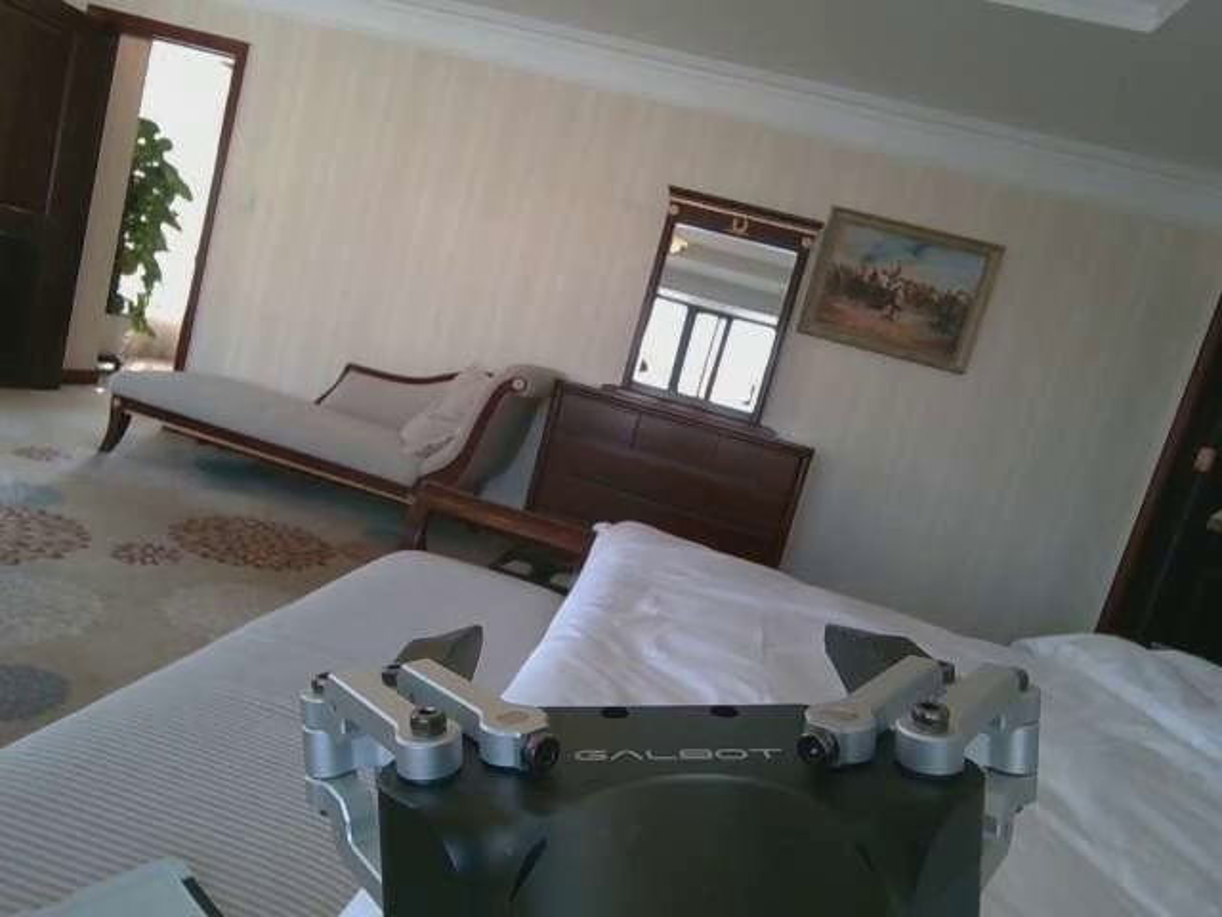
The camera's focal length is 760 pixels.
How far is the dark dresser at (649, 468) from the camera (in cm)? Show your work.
Real span ≈ 113.5 cm
Opposite edges: (543, 442), (795, 505)
Span in the image = √((795 − 543)² + (505 − 442)²) = 260 px
Distance from the camera = focal length × real span ÷ span in the image = 760 × 113.5 ÷ 260 = 331.8 cm
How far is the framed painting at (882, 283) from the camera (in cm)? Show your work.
Real span ≈ 79.7 cm
Opposite edges: (817, 267), (984, 310)
Span in the image = √((984 − 817)² + (310 − 267)²) = 172 px
Distance from the camera = focal length × real span ÷ span in the image = 760 × 79.7 ÷ 172 = 352.2 cm
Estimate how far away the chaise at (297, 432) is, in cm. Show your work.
Real span ≈ 187.7 cm
Opposite edges: (108, 430), (524, 435)
Span in the image = √((524 − 108)² + (435 − 430)²) = 416 px
Distance from the camera = focal length × real span ÷ span in the image = 760 × 187.7 ÷ 416 = 342.9 cm
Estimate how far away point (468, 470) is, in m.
3.21
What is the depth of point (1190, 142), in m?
3.08
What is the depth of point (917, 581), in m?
3.66
